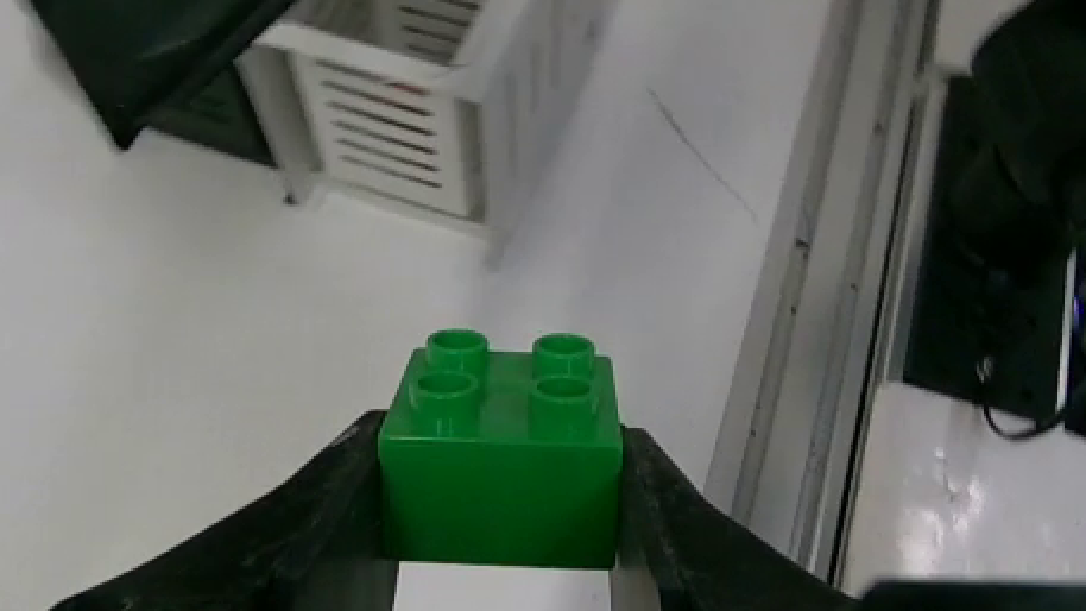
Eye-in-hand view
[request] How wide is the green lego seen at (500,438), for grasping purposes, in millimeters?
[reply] 31 mm
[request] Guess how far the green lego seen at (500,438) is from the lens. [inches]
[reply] 4.8 in
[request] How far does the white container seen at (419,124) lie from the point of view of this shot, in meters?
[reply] 0.398 m
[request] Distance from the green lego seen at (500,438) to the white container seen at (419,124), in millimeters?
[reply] 300 mm
